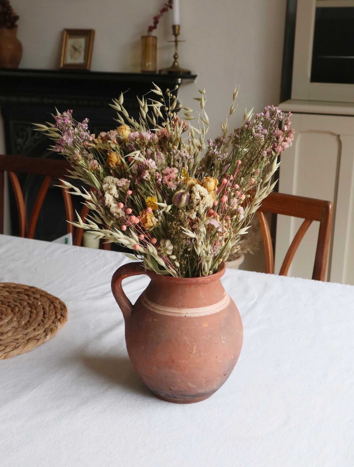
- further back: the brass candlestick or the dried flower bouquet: the brass candlestick
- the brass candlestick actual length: 0.17 metres
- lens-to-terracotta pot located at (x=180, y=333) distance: 1.26 metres
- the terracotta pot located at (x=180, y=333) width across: 0.20 metres
